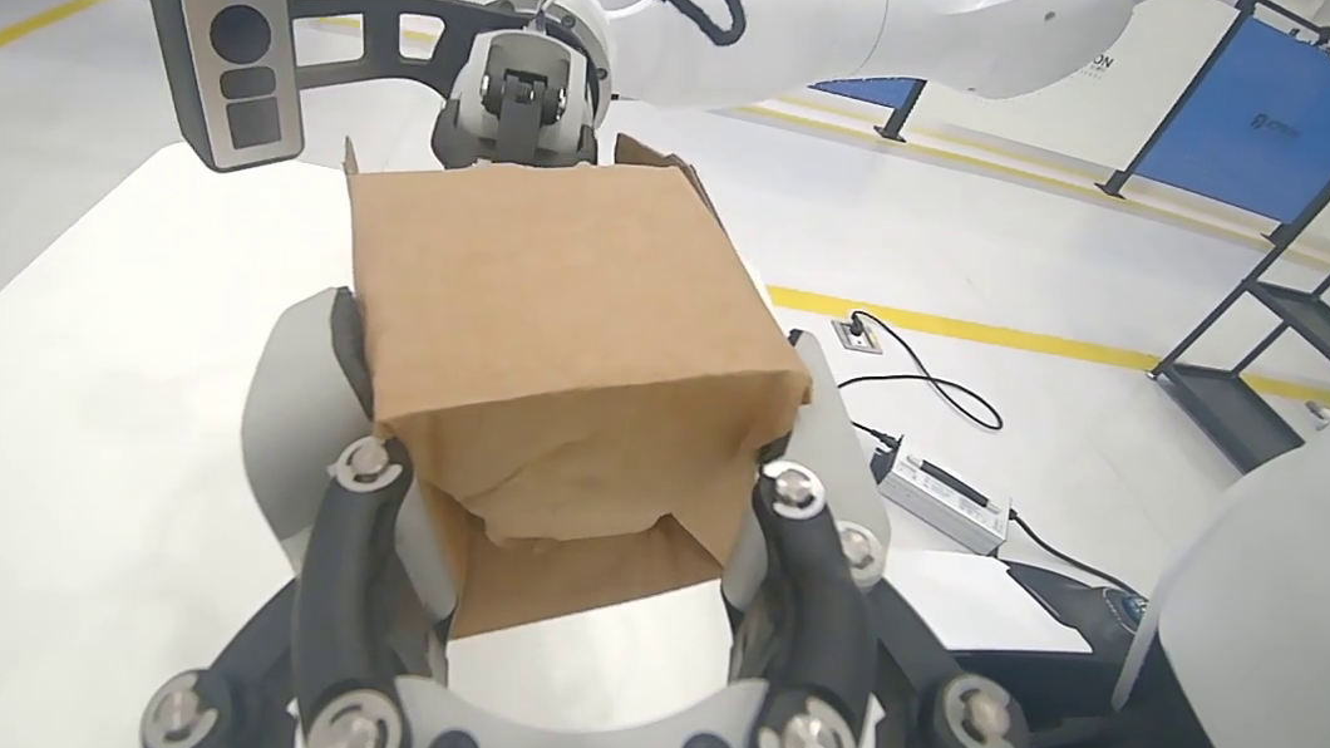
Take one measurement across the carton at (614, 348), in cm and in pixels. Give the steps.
Physical size ≈ 6.7 cm
Opposite edges: (374, 401), (770, 314)
Size in the image = √((770 − 374)² + (401 − 314)²) = 405 px
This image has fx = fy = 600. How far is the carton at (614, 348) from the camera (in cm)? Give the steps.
Distance = focal length × physical size ÷ size in the image = 600 × 6.7 ÷ 405 = 9.9 cm
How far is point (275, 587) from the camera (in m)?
0.289
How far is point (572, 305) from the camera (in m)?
0.104
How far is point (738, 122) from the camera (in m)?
2.834
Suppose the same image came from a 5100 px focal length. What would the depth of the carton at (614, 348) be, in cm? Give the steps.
Distance = focal length × physical size ÷ size in the image = 5100 × 6.7 ÷ 405 = 84.4 cm
